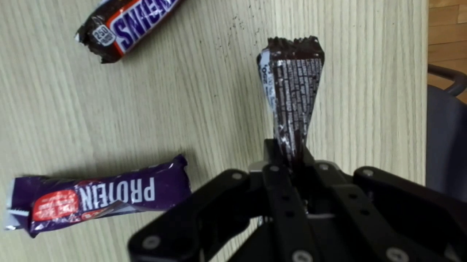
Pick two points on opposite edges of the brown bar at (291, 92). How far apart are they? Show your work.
Real size ≈ 6.4 cm
Endpoints: (290, 40), (294, 164)
Size in the image = √((294 - 290)² + (164 - 40)²) = 124 px
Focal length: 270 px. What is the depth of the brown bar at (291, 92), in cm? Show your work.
Depth = focal length × real size / size in the image = 270 × 6.4 / 124 = 13.9 cm
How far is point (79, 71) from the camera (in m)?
0.207
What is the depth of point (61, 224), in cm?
20.1
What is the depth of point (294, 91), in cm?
13.3
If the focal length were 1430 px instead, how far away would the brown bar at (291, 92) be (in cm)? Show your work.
Depth = focal length × real size / size in the image = 1430 × 6.4 / 124 = 73.8 cm
